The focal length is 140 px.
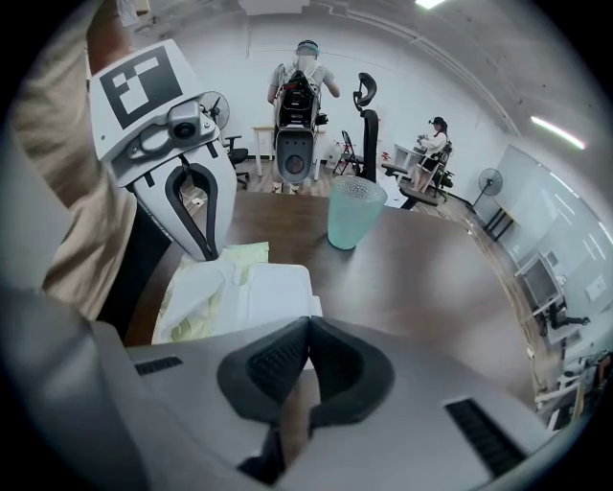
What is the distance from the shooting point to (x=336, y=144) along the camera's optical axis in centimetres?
241.8

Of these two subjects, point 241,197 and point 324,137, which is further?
point 324,137

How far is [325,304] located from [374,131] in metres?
0.781

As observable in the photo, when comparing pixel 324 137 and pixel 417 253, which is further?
pixel 324 137

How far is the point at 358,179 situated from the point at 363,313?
0.611 ft

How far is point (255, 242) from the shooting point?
0.230 m

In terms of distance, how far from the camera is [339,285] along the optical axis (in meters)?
0.191

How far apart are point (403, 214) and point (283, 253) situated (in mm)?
329

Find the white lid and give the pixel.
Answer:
(272, 293)

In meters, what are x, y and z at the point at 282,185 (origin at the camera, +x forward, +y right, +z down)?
(1.632, -0.337, -0.719)

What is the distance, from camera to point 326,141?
7.911 feet

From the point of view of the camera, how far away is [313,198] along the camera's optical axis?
34.3 centimetres

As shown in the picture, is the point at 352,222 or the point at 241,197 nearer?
the point at 352,222

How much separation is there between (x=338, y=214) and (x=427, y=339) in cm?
21.3

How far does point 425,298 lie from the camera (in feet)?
0.598

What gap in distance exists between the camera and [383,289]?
191 millimetres

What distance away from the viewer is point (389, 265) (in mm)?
221

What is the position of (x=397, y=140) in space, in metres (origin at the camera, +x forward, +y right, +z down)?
(2.305, 1.800, -2.164)
